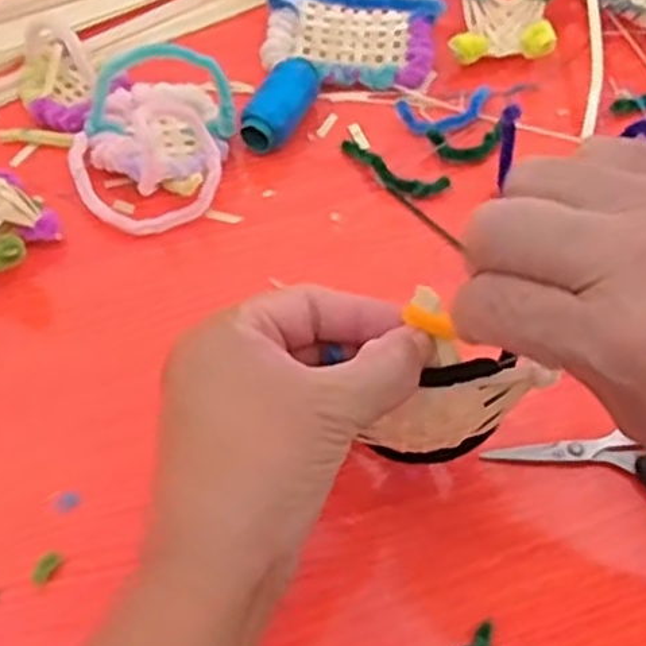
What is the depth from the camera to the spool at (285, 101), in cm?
46.2
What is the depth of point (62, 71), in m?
0.450
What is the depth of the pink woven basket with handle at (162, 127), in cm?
43.4
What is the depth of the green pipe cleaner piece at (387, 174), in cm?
45.0
